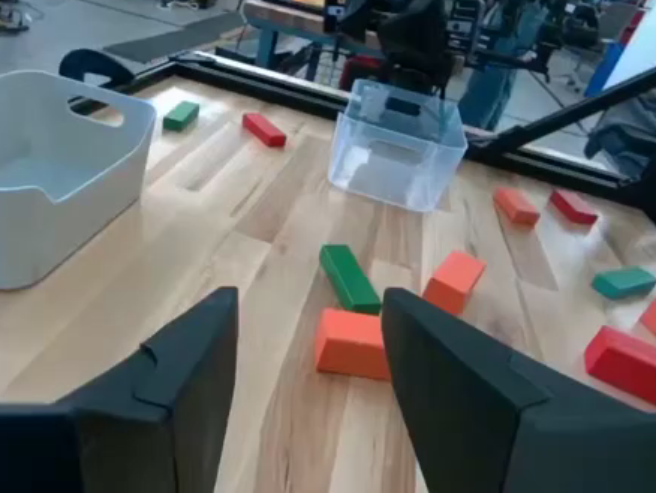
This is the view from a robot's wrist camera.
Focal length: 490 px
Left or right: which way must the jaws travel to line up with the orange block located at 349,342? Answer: Right, as far as I can tell.
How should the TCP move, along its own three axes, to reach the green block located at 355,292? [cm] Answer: Using the gripper's own axes, the move from the fingertips to the green block located at 355,292 is 5 cm to the right, 11 cm down and 23 cm forward.
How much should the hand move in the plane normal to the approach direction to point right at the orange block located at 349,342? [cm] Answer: The gripper should go 4 cm to the right and 11 cm down.
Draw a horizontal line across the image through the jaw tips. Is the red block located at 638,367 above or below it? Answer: In the image, the red block located at 638,367 is below the jaw tips.
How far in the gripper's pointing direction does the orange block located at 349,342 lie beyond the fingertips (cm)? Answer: 16 cm ahead.
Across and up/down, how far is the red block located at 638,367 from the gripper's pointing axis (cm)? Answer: To center the red block located at 638,367 on the tool axis, the gripper moves 25 cm to the right and 16 cm down.
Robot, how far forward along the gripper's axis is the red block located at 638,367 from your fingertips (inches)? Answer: The red block located at 638,367: 8 in.
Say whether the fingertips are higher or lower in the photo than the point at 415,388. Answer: The fingertips are higher in the photo.
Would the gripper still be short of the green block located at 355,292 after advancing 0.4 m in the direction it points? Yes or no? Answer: no
